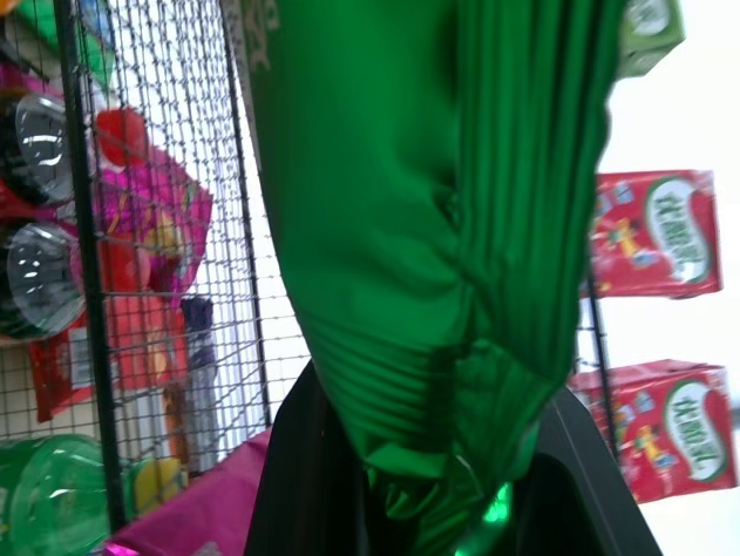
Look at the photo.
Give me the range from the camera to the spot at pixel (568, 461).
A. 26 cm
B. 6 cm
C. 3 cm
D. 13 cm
B.
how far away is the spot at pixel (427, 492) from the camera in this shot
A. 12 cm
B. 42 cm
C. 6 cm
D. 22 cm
C.
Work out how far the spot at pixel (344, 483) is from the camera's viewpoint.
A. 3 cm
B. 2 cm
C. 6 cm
C.
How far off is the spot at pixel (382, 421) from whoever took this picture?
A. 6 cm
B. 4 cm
A.
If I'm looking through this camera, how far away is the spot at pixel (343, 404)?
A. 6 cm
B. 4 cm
A.
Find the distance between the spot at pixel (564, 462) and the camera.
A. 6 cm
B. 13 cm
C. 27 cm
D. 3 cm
A.
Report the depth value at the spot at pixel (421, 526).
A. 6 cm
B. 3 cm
A.
